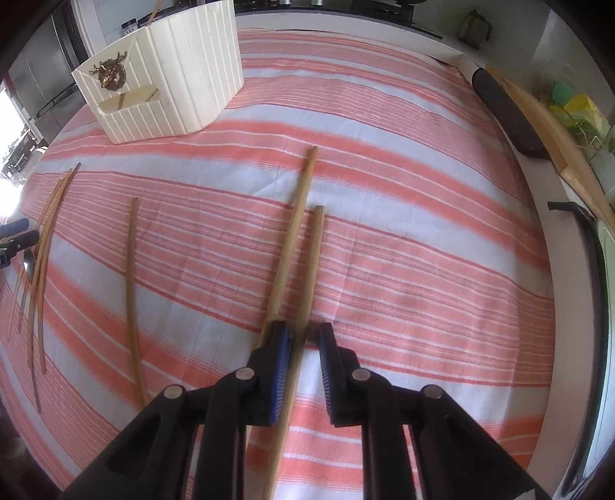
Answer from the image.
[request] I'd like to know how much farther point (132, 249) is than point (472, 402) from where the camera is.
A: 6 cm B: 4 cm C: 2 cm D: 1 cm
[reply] B
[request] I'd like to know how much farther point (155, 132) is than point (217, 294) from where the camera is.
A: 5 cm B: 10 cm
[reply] A
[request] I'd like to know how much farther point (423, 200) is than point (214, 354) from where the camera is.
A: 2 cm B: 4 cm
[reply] B
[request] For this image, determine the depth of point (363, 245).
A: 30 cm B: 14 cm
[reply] B
